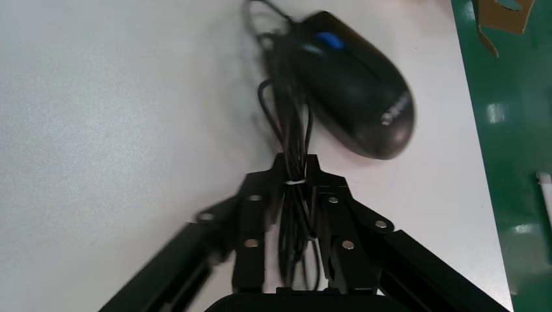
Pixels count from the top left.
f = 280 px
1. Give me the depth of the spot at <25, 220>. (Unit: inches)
5.8
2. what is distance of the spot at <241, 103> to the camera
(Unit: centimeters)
18.6
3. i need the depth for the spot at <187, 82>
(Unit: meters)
0.177
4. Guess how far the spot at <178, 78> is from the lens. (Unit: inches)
6.9
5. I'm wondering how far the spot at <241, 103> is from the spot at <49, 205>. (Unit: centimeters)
12.1
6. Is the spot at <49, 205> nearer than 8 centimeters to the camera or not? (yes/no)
No.
